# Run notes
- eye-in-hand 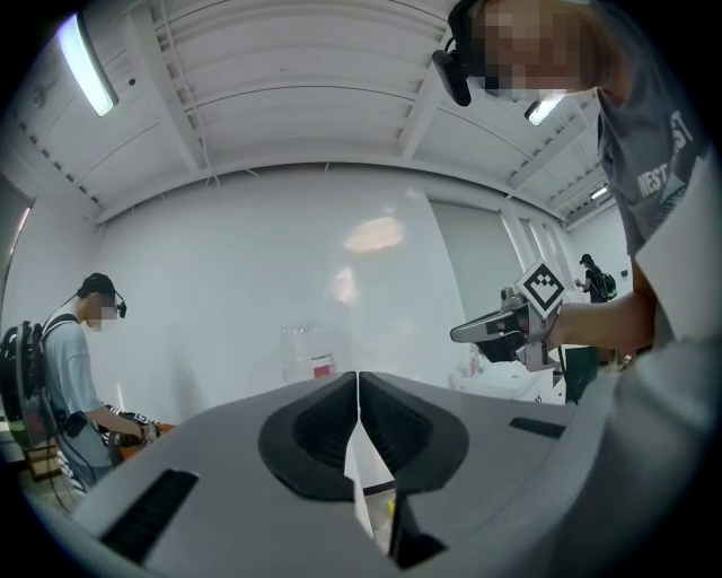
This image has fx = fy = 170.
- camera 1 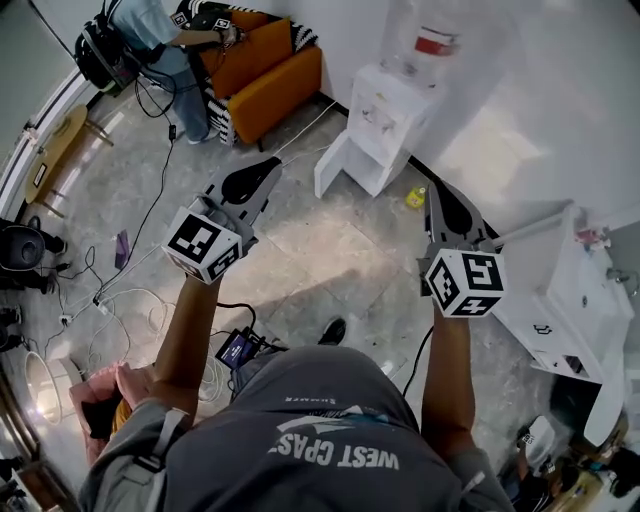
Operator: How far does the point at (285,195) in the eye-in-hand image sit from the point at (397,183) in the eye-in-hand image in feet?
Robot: The direct distance between the point at (397,183) in the eye-in-hand image and the point at (285,195) in the eye-in-hand image works out to 3.3 ft.
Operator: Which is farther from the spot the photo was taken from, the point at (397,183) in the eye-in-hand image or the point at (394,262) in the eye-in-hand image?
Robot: Of the point at (397,183) in the eye-in-hand image and the point at (394,262) in the eye-in-hand image, the more remote from the camera is the point at (397,183) in the eye-in-hand image.
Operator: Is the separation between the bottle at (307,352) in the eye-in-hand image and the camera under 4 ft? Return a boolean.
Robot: true
